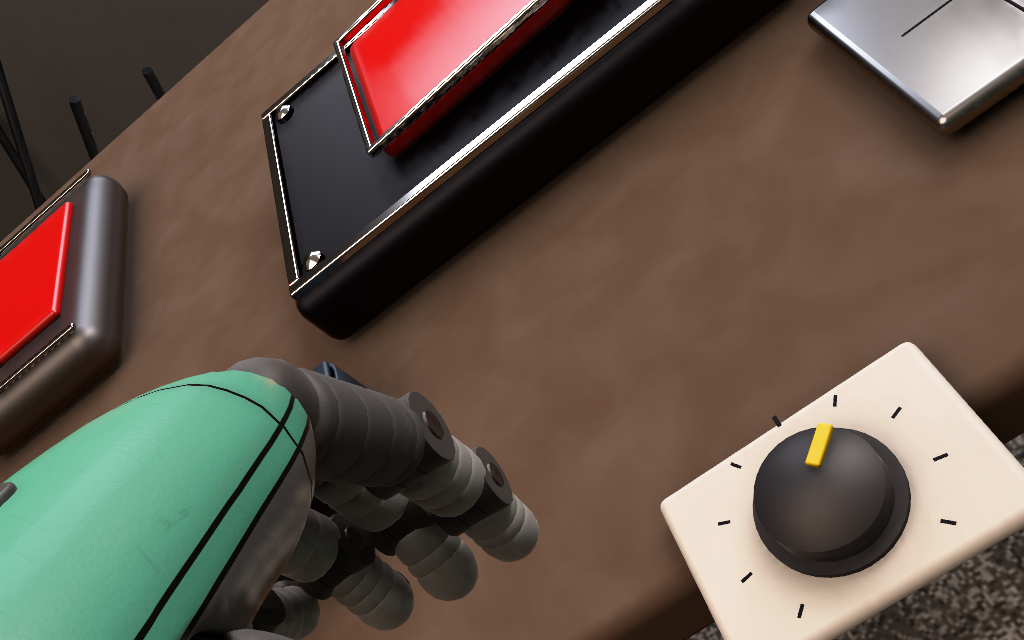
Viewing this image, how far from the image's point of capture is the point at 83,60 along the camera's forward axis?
2189 millimetres

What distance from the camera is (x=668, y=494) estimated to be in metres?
0.438

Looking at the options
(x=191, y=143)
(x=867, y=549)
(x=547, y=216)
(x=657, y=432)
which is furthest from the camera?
(x=191, y=143)

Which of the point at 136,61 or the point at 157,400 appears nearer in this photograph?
the point at 157,400

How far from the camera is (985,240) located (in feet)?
1.354

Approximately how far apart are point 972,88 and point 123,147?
0.954 m

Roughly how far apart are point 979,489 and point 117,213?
84.1 centimetres

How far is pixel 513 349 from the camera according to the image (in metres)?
0.548

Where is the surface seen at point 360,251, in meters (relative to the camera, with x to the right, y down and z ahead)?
(-0.097, -0.044, 0.604)

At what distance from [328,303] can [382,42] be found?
0.212m

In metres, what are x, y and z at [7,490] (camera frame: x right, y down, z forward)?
(-0.055, 0.019, 0.103)

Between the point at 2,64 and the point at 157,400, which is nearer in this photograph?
the point at 157,400

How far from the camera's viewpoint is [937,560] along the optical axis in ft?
1.123

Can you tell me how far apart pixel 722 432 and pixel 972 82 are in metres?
0.199

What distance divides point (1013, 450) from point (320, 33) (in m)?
0.901

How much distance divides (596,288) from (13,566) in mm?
460

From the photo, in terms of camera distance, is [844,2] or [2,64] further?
[2,64]

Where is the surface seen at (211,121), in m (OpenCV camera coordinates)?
(-0.317, -0.209, 0.995)

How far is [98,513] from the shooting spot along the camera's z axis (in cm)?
9.6

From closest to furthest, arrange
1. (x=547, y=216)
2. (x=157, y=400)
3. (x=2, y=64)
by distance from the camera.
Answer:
(x=157, y=400), (x=547, y=216), (x=2, y=64)

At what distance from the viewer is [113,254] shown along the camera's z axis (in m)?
0.892

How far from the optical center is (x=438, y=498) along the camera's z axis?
18.9 centimetres

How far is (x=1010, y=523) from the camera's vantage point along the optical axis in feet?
1.101
